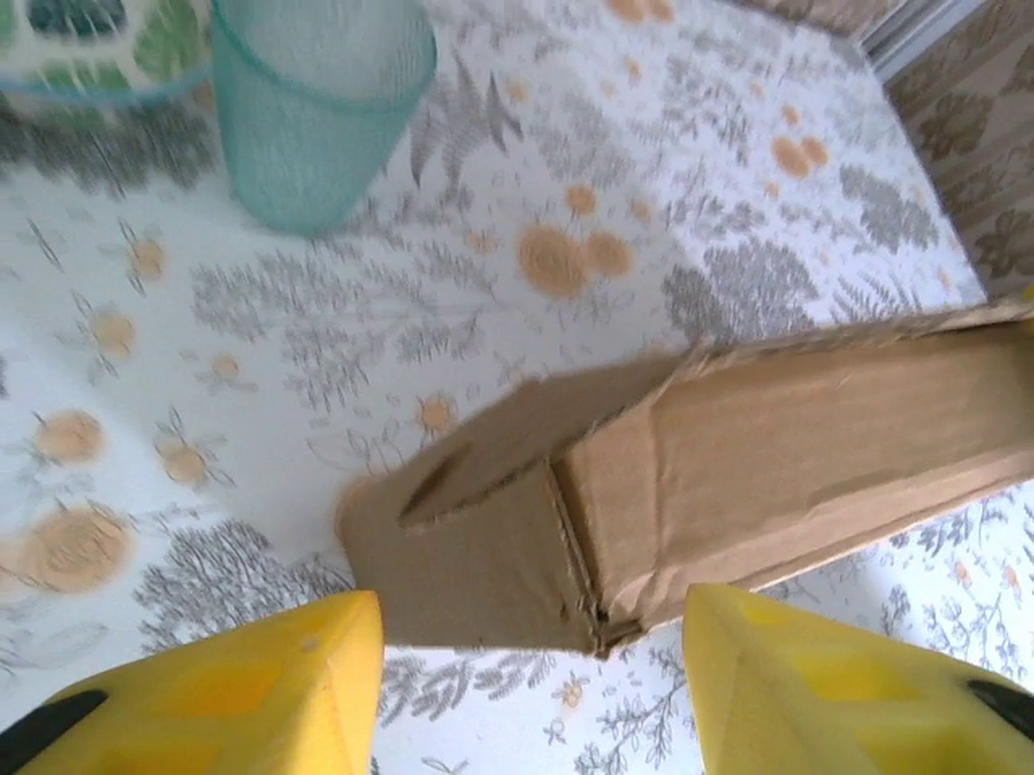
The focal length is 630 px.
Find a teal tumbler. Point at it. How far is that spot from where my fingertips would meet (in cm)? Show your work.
Where the fingertips would meet: pixel (534, 618), depth ~ 9.4 cm
Teal tumbler: pixel (317, 97), depth ~ 20.2 cm
Forward = object depth - fingertip depth = 20.2 - 9.4 = 10.8 cm
Right of the fingertips ~ -6.8 cm
Down from the fingertips ~ -12.9 cm
Straight-line distance = sqrt(forward**2 + right**2 + down**2) = sqrt(10.8**2 + (-6.8)**2 + (-12.9)**2) = 18.1 cm
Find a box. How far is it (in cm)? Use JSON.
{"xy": [558, 525], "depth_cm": 11.9}
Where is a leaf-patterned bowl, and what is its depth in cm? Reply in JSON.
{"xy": [81, 60], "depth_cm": 26.2}
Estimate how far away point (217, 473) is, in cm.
24.0
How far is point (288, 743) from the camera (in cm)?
6.1
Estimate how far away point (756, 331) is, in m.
0.415
